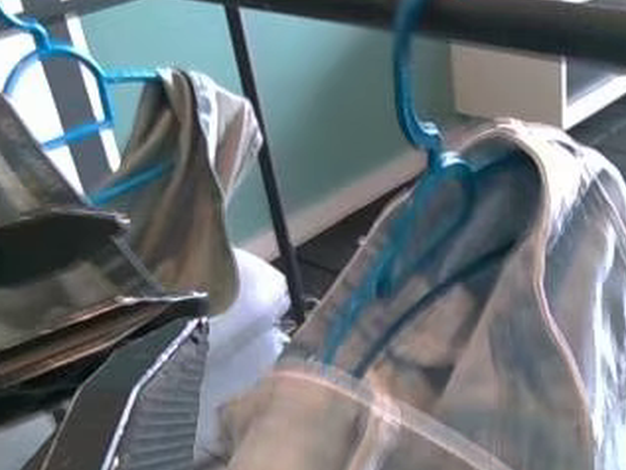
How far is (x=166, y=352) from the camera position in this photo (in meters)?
0.097

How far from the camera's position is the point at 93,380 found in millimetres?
89

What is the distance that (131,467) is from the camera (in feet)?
0.270

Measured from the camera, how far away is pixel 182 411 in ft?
0.330
